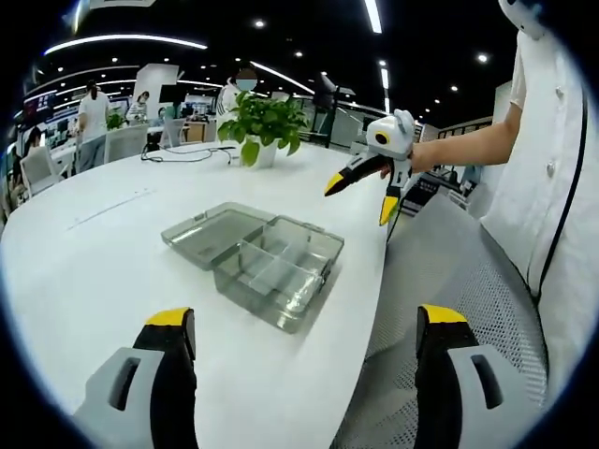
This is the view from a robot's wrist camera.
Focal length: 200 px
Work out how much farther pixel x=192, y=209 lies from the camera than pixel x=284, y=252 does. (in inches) Around 2.6 inches.
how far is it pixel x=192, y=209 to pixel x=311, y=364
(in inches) Around 14.7 inches.
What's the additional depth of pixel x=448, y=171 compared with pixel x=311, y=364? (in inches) Around 94.0 inches.
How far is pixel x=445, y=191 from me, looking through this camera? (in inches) Around 89.1 inches.
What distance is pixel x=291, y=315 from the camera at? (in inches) Around 6.6 inches.
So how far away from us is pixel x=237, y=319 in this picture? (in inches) Around 7.6 inches.
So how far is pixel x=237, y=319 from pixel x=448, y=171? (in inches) Around 139.9 inches.
